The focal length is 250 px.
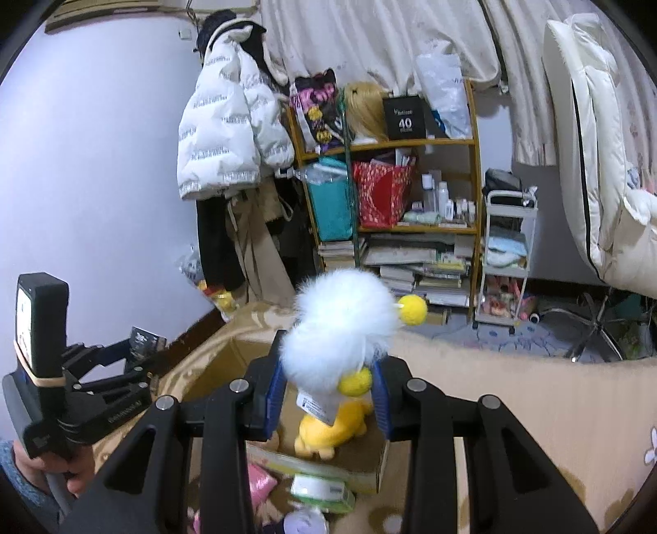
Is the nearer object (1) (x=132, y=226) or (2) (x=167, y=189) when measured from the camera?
(1) (x=132, y=226)

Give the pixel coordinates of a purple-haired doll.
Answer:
(306, 522)

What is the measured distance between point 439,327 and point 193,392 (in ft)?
3.255

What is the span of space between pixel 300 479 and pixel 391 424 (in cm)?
22.0

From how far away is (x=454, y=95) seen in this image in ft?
2.026

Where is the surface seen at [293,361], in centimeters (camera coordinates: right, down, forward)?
(-1.3, 3.5, 9.5)

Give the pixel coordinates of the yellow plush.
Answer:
(333, 427)

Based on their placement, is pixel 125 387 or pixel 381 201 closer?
pixel 125 387

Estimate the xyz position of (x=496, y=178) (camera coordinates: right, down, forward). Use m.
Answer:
(0.573, -0.321, 0.681)

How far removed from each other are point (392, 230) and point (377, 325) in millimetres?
909

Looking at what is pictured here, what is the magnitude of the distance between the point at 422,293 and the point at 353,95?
0.854 m

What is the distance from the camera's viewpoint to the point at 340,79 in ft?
2.850

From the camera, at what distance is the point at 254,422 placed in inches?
2.47

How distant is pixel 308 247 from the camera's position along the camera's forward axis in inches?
47.31

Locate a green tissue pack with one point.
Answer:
[325, 491]

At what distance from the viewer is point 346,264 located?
3.551ft

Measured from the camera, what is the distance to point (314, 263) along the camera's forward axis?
3.944 ft

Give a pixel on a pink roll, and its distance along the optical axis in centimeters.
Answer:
(261, 483), 22.8 centimeters

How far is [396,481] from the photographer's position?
8.82 inches

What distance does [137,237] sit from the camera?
0.925 m

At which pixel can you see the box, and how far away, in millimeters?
[230,366], 345 millimeters

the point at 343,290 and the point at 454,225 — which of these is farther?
the point at 454,225
